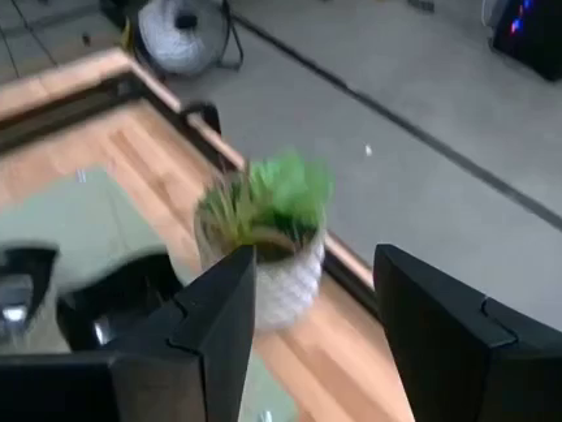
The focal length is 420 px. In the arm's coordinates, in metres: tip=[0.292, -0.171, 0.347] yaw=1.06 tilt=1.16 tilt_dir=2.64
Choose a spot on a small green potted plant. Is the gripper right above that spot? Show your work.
Small green potted plant: at (260, 211)
Going straight down, the gripper lands: below the image
Offset right in the image: about -0.033 m
Offset up in the image: about 0.188 m
Image right, in the arm's axes = (cos(yaw), sin(yaw)) = (cos(1.06), sin(1.06)) = (0.489, 0.872)
Image up, in the arm's axes = (-sin(yaw), cos(yaw)) = (-0.872, 0.489)
Move = offset right * image right + offset up * image up = -0.033 * (0.489, 0.872) + 0.188 * (-0.872, 0.489) = (-0.180, 0.063) m
Target = tip + move = (0.292, -0.171) + (-0.180, 0.063) = (0.112, -0.108) m
Length of the move = sqrt((-0.180)^2 + 0.063^2) = 0.191 m
Lined up (within 0.02 m)? 0.191 >= 0.02, so no
